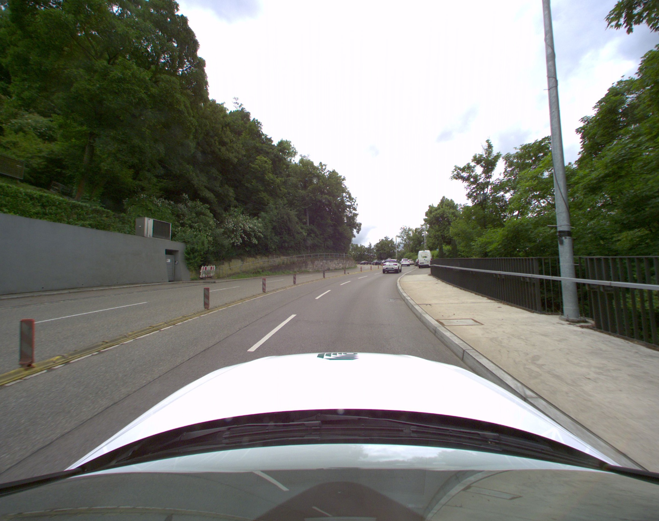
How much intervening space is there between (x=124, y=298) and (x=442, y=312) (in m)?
12.0

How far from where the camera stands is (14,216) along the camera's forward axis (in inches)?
395

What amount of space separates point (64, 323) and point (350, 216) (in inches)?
1775

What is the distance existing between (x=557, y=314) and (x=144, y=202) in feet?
78.5

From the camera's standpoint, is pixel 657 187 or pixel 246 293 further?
pixel 246 293

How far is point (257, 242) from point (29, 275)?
52.1 ft

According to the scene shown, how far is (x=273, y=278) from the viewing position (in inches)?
853

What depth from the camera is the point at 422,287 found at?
1181 centimetres

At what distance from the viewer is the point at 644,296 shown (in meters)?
3.69

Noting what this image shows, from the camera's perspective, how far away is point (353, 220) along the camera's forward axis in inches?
2219

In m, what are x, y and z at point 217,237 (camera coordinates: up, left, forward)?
(1.85, 10.22, 21.60)

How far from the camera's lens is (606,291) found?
13.8 feet

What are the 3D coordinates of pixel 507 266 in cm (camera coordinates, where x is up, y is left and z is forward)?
(-21, -499, 708)

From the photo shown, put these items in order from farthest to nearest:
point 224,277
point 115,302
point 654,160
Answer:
point 224,277
point 115,302
point 654,160

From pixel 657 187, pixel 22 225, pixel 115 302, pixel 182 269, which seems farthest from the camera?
pixel 182 269

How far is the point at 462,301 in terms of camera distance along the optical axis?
301 inches

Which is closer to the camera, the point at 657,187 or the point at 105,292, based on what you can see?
the point at 657,187

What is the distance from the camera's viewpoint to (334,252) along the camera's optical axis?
4612cm

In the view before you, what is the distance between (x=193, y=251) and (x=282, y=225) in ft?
42.7

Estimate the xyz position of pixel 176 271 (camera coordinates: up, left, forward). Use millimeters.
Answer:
(-909, 11360, 17715)

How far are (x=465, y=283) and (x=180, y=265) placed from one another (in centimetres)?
1820

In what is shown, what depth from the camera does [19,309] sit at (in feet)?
24.6
